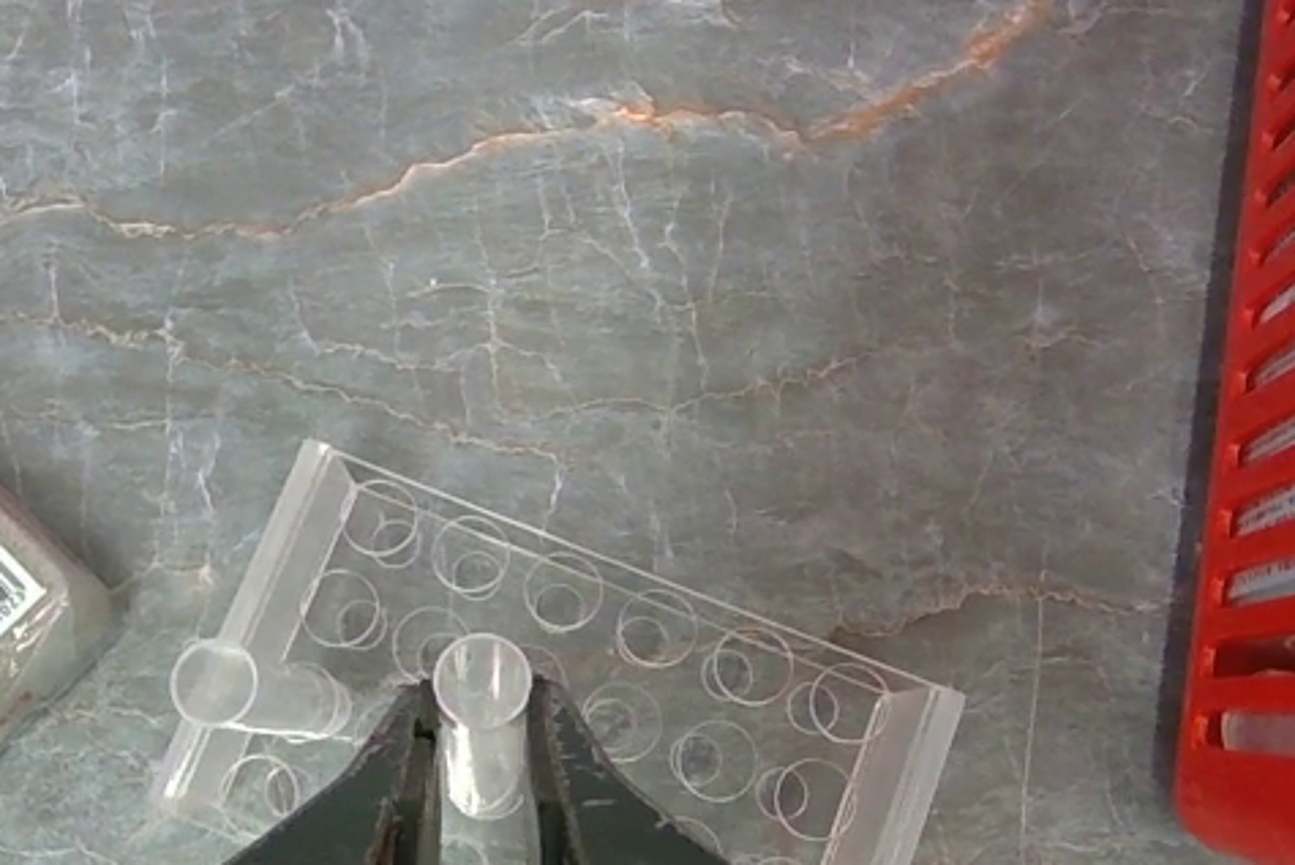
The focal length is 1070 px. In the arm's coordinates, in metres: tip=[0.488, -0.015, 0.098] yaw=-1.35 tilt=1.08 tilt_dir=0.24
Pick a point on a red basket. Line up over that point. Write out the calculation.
Red basket: pixel (1266, 738)
Spot straight below the gripper: (484, 720)
Error right in the picture ≈ 0.136 m
Error up in the picture ≈ 0.000 m
Picture right, in the arm's axes = (cos(yaw), sin(yaw)) = (cos(-1.35), sin(-1.35)) = (0.219, -0.976)
Picture up, in the arm's axes = (-sin(yaw), cos(yaw)) = (0.976, 0.219)
Move = error right * picture right + error up * picture up = 0.136 * (0.219, -0.976) + 0.000 * (0.976, 0.219) = (0.030, -0.133) m
Goal = tip + move = (0.488, -0.015) + (0.030, -0.133) = (0.518, -0.148) m
Length of the move = sqrt(0.030^2 + (-0.133)^2) = 0.136 m
Already lined up (within 0.02 m)? 0.136 >= 0.02, so no
